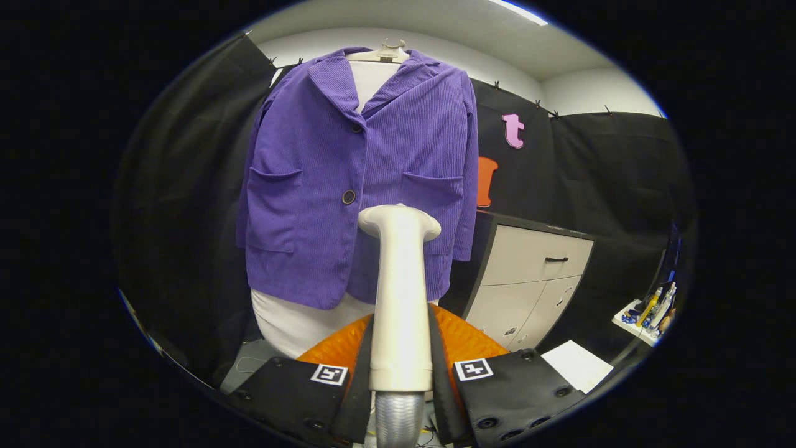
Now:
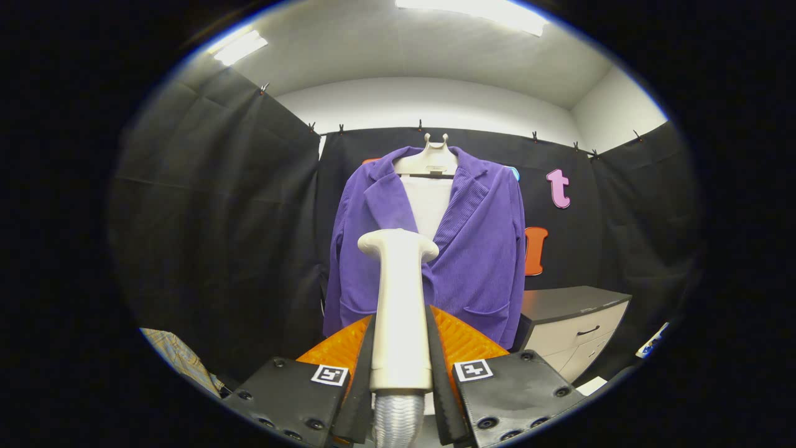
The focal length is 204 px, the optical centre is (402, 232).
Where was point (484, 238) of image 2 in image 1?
[430, 105]
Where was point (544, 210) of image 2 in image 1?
[496, 144]
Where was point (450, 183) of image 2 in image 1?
[399, 64]
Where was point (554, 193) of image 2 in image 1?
[508, 133]
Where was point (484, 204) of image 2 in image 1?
[433, 80]
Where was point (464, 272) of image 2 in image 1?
[405, 131]
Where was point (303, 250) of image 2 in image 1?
[236, 173]
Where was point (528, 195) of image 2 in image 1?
[481, 128]
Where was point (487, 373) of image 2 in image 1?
on the gripper
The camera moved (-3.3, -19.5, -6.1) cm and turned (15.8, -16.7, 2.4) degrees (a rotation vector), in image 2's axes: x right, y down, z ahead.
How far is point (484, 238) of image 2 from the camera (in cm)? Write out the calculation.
Same point in image 1: (430, 105)
Lens distortion: too large to triangulate
Estimated depth ≈ 39.7 cm
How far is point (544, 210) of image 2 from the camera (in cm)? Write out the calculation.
Same point in image 1: (496, 144)
Lens distortion: too large to triangulate
Estimated depth ≈ 103.2 cm
